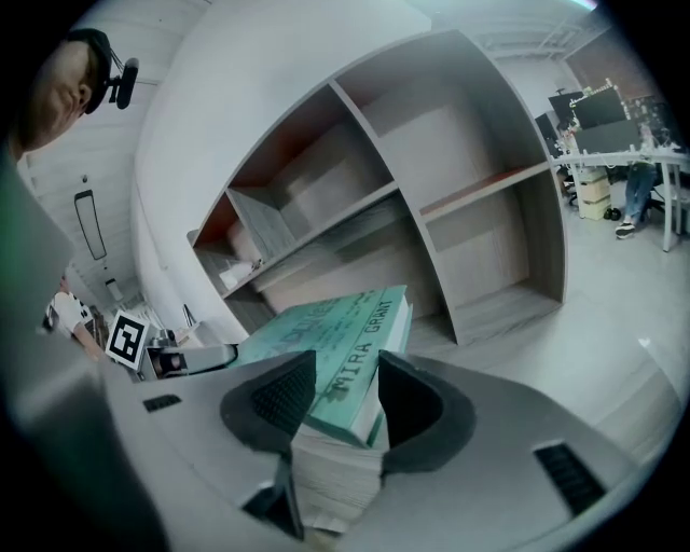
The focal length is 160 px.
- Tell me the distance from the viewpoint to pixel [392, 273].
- 40.1cm
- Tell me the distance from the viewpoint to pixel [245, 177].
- 31.0cm
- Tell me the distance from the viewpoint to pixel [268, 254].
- 34.8cm
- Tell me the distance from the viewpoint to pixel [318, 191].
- 37.5cm
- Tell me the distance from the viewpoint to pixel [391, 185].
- 21.2cm
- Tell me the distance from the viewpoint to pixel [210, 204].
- 49.7cm
